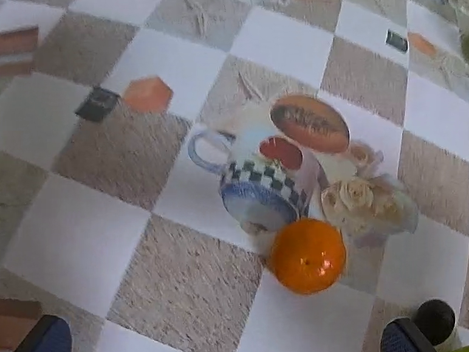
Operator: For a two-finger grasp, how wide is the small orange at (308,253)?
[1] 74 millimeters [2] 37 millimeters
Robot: 2
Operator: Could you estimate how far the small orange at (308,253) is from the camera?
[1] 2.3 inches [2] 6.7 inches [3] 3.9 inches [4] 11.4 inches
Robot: 2
